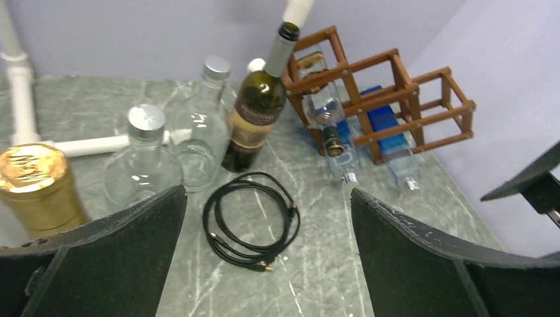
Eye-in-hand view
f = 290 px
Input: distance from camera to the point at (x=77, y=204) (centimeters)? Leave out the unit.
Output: 15.3
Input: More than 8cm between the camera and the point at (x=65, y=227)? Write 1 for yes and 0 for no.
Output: 1
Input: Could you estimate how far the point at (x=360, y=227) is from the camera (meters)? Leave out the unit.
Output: 0.131
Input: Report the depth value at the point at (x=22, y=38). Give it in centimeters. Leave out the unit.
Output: 47.4
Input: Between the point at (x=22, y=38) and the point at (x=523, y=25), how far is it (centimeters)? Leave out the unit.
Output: 104.7
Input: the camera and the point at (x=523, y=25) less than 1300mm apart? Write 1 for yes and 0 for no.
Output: 1
